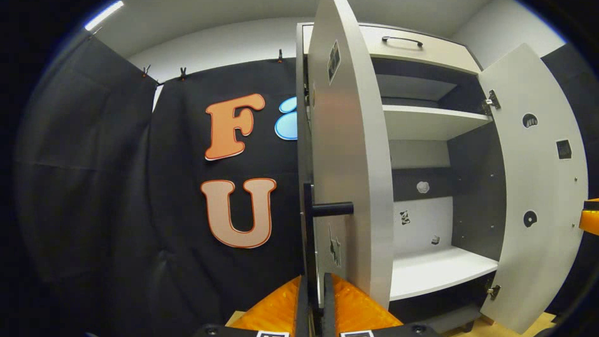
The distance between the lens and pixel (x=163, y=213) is 0.701 meters.
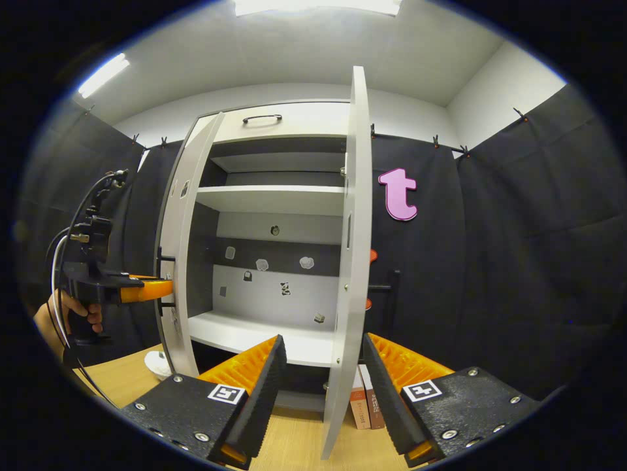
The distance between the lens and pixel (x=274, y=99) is 1.682 meters.
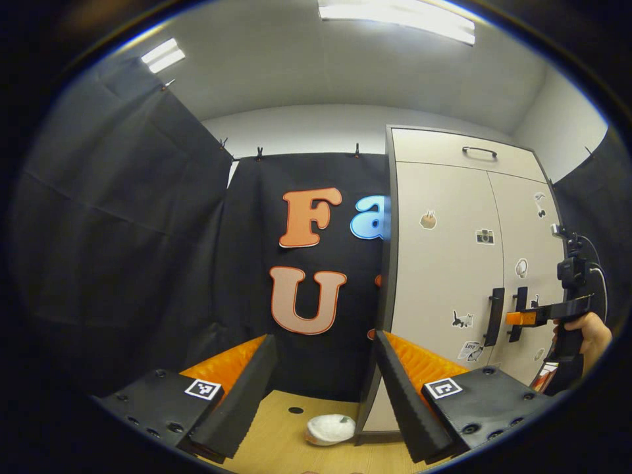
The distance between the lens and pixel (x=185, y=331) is 0.603 meters.
